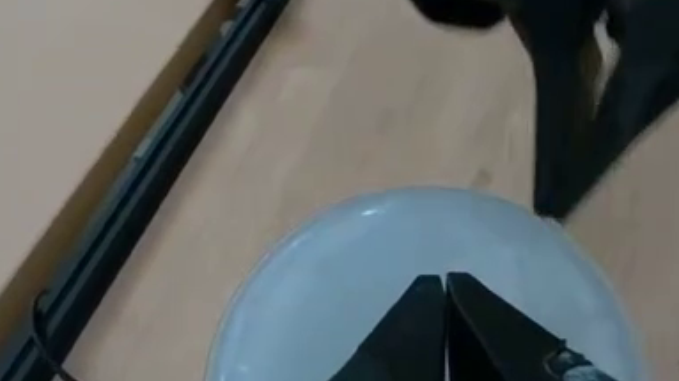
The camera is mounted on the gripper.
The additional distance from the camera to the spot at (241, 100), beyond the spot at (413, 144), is 2.8 in.
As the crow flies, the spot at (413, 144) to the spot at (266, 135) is 4.4 in.
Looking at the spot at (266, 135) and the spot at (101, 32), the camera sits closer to the spot at (266, 135).
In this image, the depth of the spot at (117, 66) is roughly 19.8 in.
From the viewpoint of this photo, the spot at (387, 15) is 18.5 in away.
